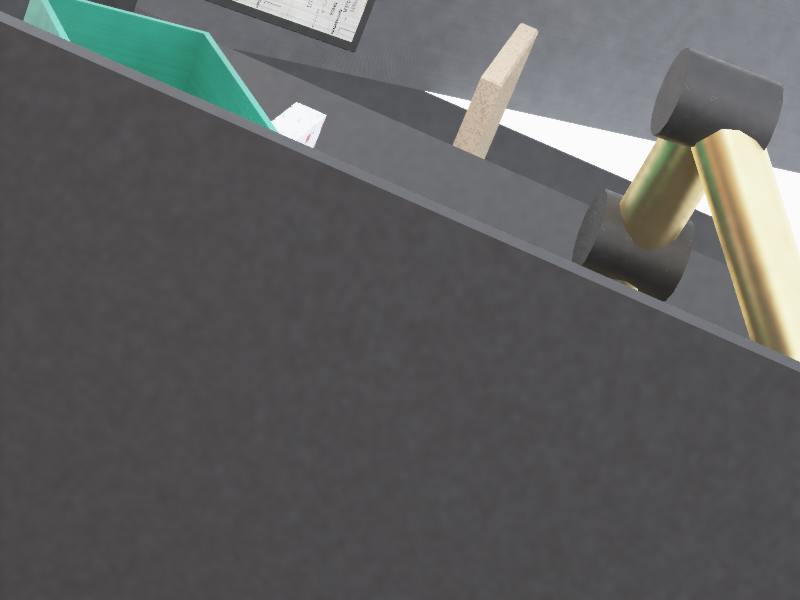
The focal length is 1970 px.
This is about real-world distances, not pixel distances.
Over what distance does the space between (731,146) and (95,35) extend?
70.4 cm

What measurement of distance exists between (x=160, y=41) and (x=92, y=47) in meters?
0.074

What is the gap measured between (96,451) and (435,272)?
0.275 m

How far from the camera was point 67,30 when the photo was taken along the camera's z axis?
2.098 metres

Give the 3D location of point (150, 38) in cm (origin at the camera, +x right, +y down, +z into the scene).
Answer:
(-27.0, -28.3, 213.4)

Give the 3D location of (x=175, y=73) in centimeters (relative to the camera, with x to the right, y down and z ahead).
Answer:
(-24.6, -24.8, 216.4)

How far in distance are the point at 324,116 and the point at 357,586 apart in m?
1.055

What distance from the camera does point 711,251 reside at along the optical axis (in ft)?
19.742

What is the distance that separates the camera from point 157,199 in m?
1.290

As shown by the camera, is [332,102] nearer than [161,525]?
No

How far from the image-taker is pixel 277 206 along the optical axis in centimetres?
127.6

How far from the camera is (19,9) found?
8.391 ft

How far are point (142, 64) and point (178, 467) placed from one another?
2.918ft

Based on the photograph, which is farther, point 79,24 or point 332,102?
point 332,102

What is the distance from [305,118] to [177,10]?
3702mm

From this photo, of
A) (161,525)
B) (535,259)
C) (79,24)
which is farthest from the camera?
(79,24)

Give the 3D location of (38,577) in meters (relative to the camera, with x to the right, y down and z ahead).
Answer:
(-0.255, 0.196, 1.394)

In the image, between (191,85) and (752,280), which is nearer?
(752,280)

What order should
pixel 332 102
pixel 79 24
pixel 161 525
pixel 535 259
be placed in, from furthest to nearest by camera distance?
pixel 332 102 > pixel 79 24 > pixel 161 525 > pixel 535 259

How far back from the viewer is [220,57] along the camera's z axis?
6.875ft

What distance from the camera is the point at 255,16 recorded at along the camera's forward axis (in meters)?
2.433

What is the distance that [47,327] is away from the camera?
1.333 metres

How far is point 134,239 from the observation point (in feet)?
4.270
